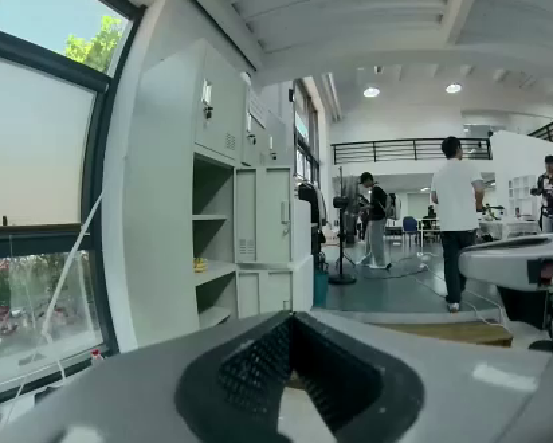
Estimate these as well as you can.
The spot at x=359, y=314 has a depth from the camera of 1.67 m.
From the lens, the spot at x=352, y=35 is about 1.40 m away.
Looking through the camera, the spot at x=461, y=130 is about 3.60 m away.
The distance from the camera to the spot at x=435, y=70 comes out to 3.31 m.
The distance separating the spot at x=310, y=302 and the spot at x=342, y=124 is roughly 4.70 m.
